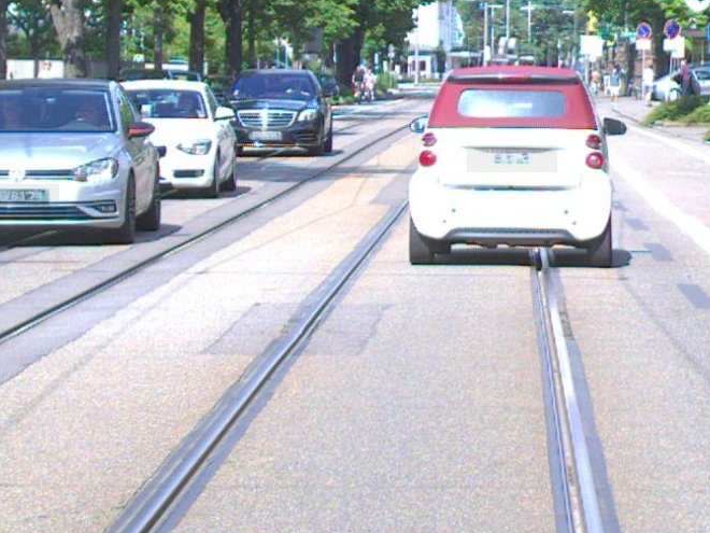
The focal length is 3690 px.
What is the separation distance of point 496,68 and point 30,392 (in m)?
11.7

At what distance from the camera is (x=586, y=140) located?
2757 cm

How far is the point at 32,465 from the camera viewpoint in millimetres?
13968

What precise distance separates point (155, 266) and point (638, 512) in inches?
601

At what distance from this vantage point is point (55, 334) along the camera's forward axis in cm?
2074

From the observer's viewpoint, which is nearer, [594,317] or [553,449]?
[553,449]

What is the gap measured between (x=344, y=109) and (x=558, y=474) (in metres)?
50.8

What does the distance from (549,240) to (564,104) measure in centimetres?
103

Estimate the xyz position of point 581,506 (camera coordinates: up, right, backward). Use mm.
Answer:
(-839, 800, -13023)

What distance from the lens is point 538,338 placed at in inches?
811

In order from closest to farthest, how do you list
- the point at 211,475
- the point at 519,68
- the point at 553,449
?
1. the point at 211,475
2. the point at 553,449
3. the point at 519,68

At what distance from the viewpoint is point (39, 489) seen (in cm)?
1328

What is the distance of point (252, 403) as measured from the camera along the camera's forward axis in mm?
16666

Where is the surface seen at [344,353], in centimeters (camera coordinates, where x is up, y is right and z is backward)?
(-45, -5, -1941)

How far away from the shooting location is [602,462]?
14.6m

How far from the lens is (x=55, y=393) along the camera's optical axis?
55.9ft

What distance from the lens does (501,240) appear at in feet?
90.6

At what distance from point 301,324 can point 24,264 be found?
257 inches

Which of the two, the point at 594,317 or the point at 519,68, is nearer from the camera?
the point at 594,317

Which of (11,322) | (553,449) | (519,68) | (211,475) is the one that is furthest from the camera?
(519,68)

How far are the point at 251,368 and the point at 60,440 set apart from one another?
3.67 metres

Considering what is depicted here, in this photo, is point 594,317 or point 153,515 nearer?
point 153,515

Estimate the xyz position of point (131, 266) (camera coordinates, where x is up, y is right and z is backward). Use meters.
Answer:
(0.00, -1.67, -27.78)
